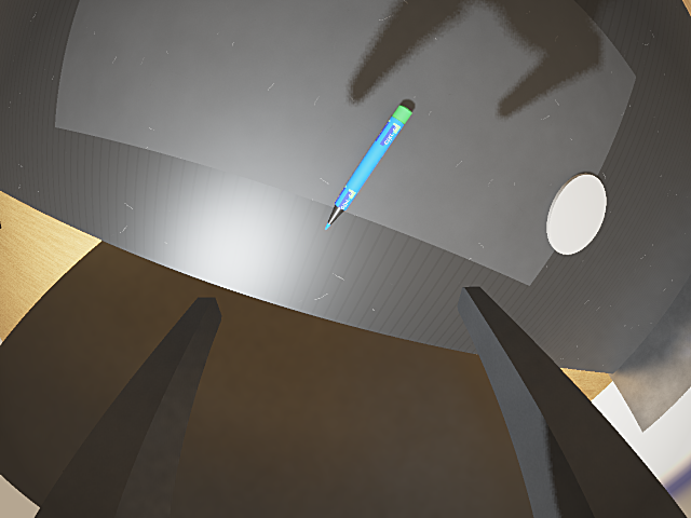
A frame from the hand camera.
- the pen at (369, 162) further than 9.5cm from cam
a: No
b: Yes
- b: Yes
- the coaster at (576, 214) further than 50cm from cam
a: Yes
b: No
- b: No
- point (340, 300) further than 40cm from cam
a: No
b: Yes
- a: No
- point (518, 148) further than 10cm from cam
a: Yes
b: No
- a: Yes
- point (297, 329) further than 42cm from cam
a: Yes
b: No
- a: Yes
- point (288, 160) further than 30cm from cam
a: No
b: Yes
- a: No
